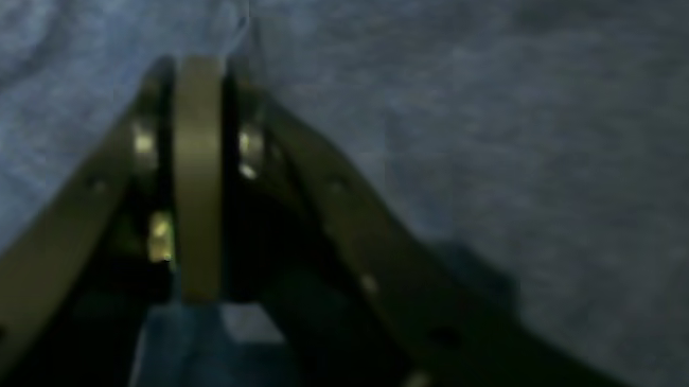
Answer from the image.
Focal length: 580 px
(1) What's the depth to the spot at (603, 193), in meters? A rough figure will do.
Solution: 0.14 m
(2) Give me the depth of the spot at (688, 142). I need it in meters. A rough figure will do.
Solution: 0.15 m
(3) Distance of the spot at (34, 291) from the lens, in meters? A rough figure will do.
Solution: 0.06 m
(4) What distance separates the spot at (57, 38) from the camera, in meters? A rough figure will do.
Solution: 0.13 m
